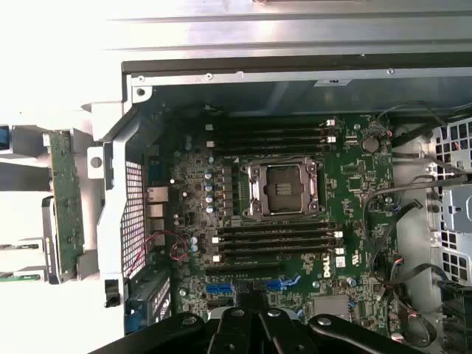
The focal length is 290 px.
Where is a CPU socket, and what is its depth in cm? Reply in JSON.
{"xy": [284, 188], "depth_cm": 36.0}
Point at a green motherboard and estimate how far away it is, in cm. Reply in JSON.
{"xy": [354, 184], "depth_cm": 36.5}
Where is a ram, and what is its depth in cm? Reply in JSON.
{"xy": [15, 278], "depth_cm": 34.3}
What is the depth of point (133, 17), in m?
0.39
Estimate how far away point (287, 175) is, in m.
0.36
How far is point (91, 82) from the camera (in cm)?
21.0
